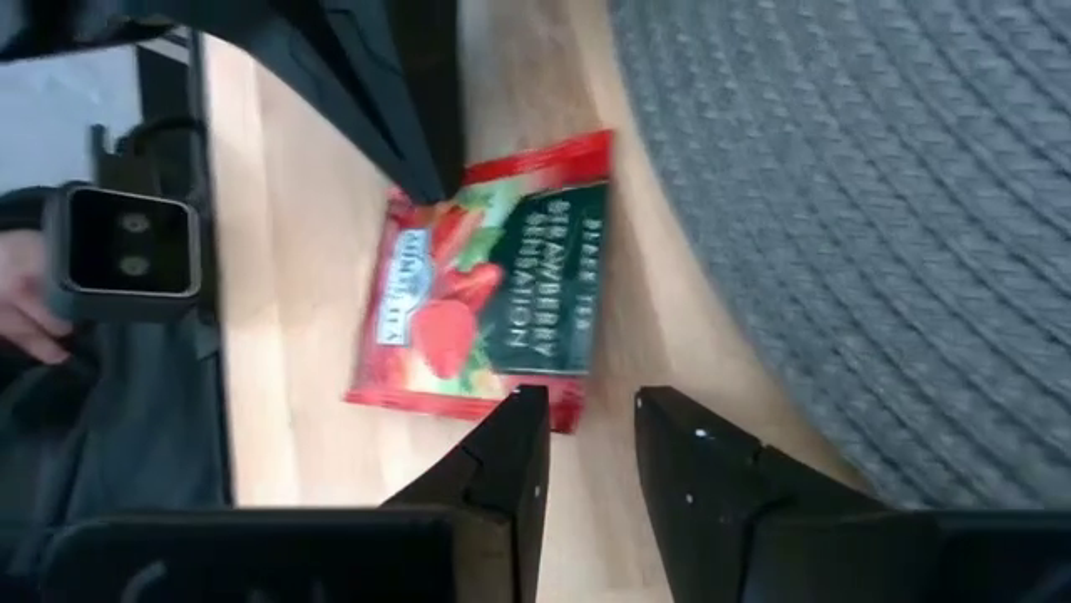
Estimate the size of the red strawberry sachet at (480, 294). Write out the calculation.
True span ≈ 6.7 cm
Edge pixels: (462, 418), (500, 159)
Span in pixels = √((500 − 462)² + (418 − 159)²) = 262 px
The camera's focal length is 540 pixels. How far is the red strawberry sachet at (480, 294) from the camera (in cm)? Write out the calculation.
Depth = focal length × true span ÷ span in pixels = 540 × 6.7 ÷ 262 = 13.8 cm
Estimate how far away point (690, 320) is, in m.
0.107
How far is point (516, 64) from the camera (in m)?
0.138
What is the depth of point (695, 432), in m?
0.080
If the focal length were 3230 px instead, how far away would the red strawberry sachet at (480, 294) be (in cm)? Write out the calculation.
Depth = focal length × true span ÷ span in pixels = 3230 × 6.7 ÷ 262 = 82.6 cm
